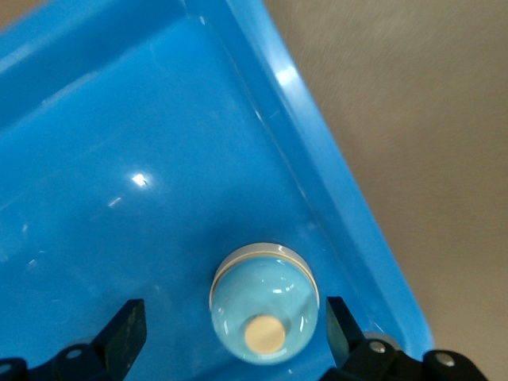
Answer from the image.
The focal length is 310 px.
Input: Which is nearer the gripper, the cream button located at (265, 332) or the shallow bright blue plastic tray located at (182, 95)?
a) the shallow bright blue plastic tray
b) the cream button
Output: b) the cream button
